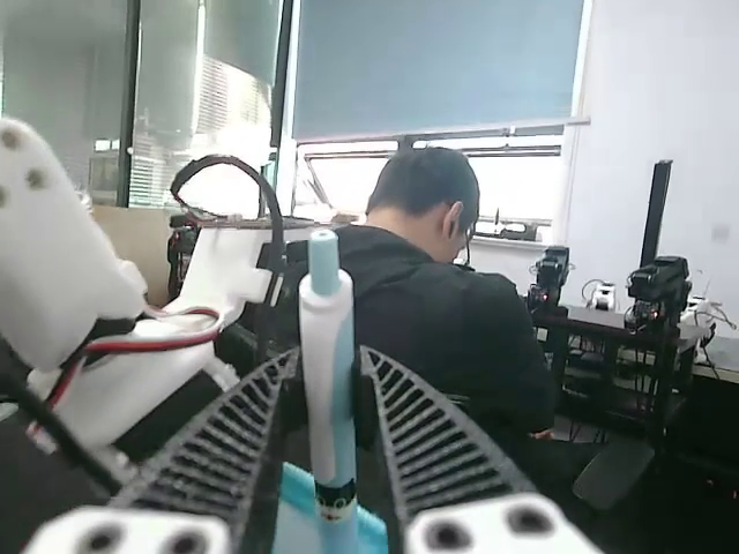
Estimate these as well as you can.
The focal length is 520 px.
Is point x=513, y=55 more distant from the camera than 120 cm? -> yes
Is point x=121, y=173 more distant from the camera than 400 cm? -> no
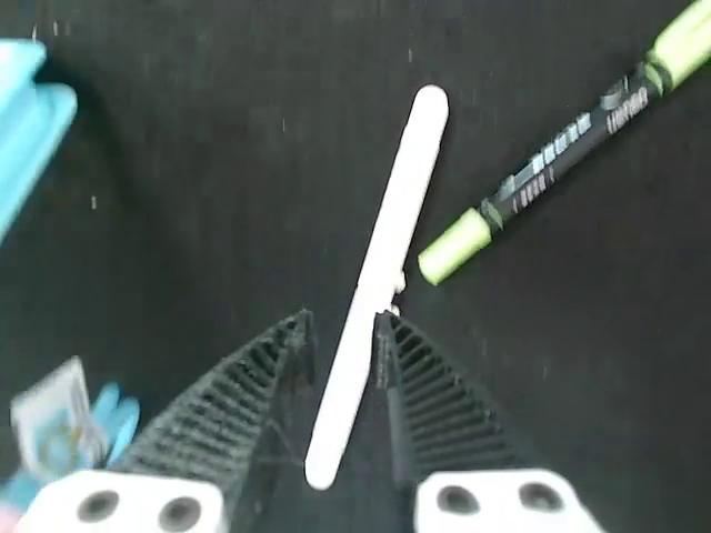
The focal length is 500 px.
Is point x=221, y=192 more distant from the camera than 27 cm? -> no
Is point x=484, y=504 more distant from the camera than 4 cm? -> yes
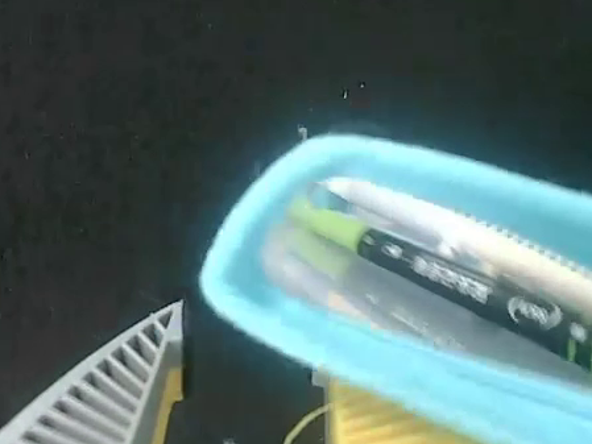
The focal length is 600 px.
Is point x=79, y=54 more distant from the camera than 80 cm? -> no
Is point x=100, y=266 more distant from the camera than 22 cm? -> yes
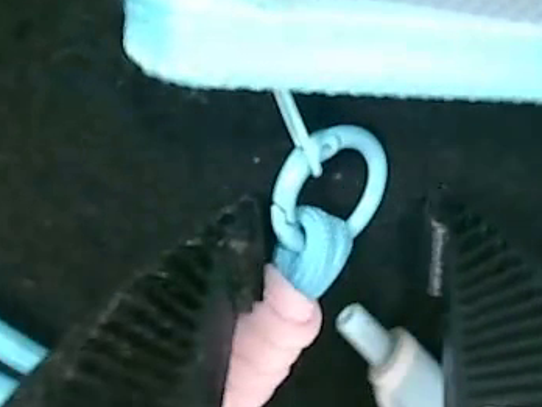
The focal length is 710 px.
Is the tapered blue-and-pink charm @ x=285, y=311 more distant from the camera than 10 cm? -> yes
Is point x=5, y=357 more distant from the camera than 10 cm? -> yes
